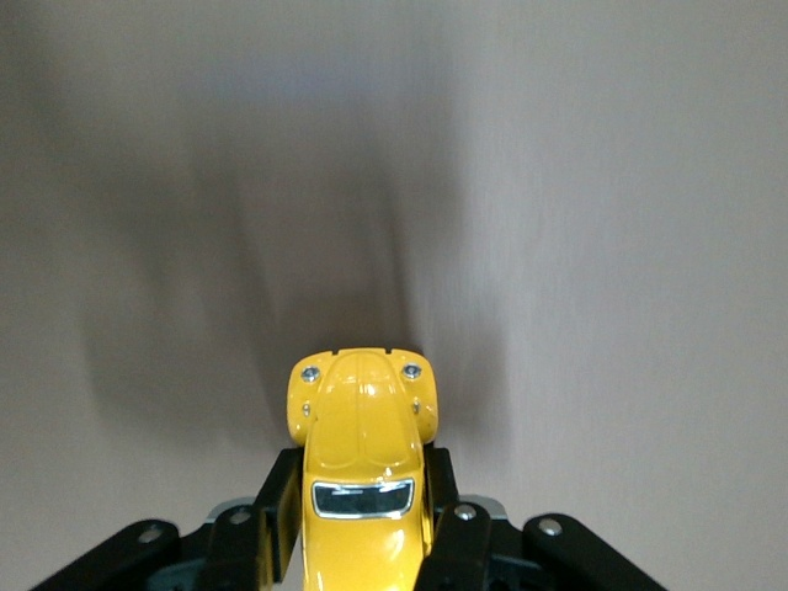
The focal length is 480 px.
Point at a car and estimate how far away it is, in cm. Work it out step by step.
Pixel: (362, 405)
Edge pixels: (303, 469), (424, 469)
Size in the image = 424 − 303 = 121 px
True size ≈ 3.4 cm
Distance = focal length × true size ÷ size in the image = 480 × 3.4 ÷ 121 = 13.5 cm
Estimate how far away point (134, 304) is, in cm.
15.3
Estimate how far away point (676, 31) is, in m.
0.14
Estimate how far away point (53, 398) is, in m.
0.16
